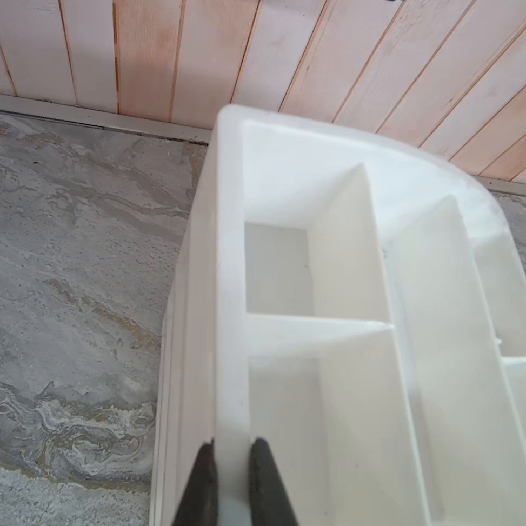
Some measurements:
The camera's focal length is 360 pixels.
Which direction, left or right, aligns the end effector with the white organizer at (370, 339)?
Right

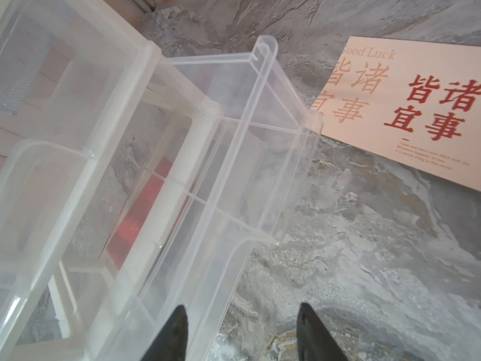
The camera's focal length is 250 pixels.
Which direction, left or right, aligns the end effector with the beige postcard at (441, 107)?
Right

